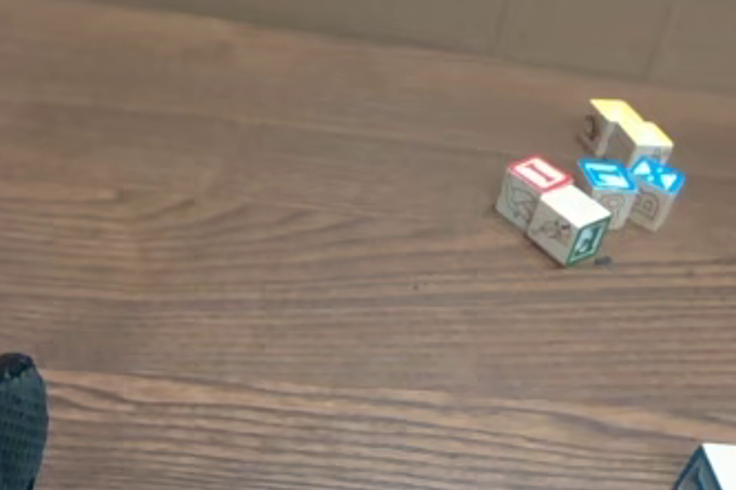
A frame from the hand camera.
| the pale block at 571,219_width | 0.04 meters |
